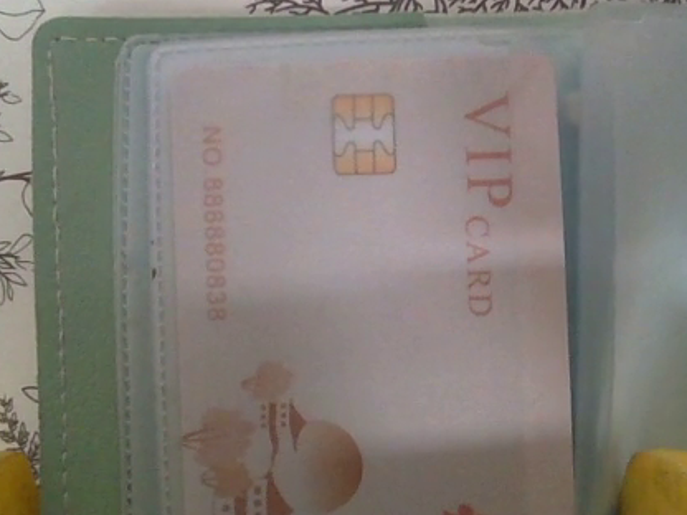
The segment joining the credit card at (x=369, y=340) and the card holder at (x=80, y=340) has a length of 1.7 inches.
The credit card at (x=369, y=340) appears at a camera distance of 3.5 inches.
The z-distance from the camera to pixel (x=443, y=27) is 3.8 inches.
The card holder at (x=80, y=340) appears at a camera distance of 3.8 inches.
